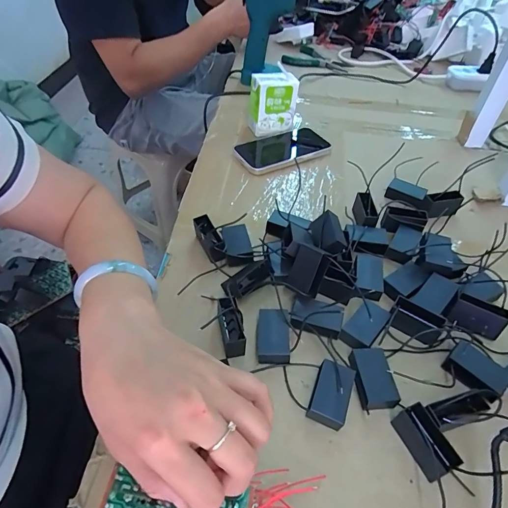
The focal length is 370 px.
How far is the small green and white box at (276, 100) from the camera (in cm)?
58.7
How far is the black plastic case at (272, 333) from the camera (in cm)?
34.1
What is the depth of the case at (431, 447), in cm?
28.5
